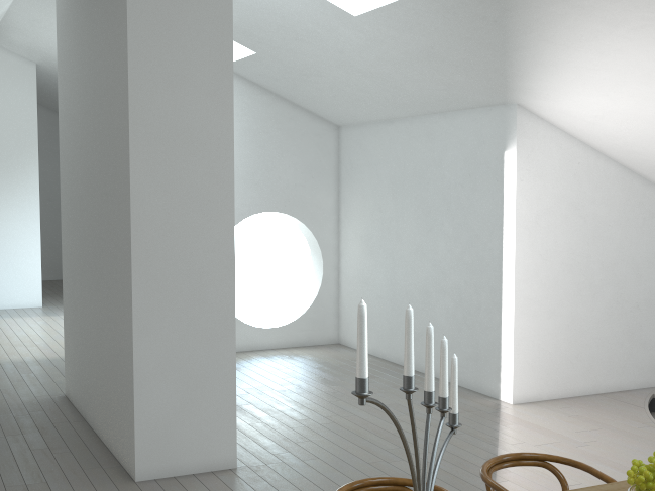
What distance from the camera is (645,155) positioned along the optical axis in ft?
25.7

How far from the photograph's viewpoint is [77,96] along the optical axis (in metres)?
7.14

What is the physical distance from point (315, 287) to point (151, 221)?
5263mm

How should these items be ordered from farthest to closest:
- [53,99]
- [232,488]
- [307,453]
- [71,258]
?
[53,99]
[71,258]
[307,453]
[232,488]

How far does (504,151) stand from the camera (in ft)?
25.9

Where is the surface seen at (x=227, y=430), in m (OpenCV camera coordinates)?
(-0.68, 1.25, 6.02)

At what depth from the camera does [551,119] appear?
780cm

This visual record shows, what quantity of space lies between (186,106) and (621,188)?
4.40m

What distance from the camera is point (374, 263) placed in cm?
1003

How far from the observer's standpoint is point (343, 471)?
6.01 meters

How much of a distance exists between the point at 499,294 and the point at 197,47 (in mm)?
3681

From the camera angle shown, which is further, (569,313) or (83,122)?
(569,313)

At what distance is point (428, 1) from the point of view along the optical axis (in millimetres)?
6374

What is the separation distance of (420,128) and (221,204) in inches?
146

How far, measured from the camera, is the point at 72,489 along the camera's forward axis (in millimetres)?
5598

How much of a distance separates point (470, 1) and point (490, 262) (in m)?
2.73

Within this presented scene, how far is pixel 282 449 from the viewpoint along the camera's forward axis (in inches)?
256

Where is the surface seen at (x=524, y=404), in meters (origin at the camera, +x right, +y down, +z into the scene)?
(1.72, 1.39, 7.88)

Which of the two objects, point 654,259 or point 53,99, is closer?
point 654,259

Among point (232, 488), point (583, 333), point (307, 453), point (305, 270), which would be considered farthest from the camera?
point (305, 270)

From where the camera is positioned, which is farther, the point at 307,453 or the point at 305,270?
the point at 305,270

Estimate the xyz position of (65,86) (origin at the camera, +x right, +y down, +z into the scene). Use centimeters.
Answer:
(-226, -137, 762)

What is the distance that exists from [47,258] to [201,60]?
13.3m
